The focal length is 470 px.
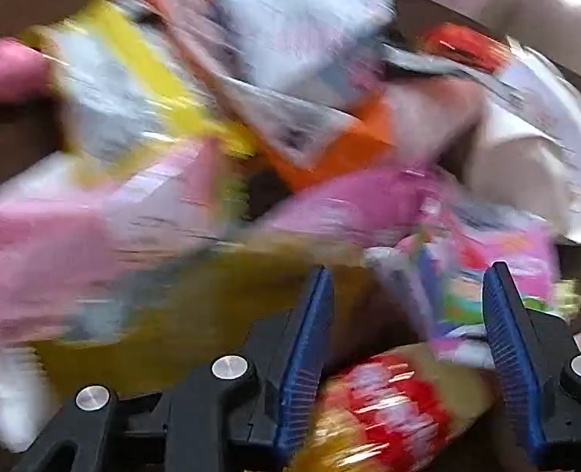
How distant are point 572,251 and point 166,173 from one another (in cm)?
18.5

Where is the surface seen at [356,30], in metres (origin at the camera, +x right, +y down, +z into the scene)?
(0.021, -0.070, 0.150)

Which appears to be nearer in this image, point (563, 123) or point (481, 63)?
point (563, 123)

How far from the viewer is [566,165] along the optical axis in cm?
17.2

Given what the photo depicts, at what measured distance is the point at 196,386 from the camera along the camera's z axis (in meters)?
0.079

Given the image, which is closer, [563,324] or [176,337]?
[563,324]

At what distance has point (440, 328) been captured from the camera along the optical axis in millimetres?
110

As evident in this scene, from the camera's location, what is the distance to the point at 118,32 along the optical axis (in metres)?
0.171

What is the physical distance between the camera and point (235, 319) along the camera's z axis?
11.8cm

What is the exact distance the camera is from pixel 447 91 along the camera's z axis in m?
0.166

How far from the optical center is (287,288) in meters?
0.123

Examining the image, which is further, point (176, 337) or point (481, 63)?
point (481, 63)

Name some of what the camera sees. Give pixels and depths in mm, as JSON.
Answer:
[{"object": "yellow-red snack bag", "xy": [376, 434], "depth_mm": 109}]

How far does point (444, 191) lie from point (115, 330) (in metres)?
0.112

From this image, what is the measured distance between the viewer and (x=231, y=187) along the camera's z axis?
136 mm

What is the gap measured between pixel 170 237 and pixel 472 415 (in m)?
0.094

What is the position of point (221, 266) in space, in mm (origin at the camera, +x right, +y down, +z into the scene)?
(-17, 8, 116)
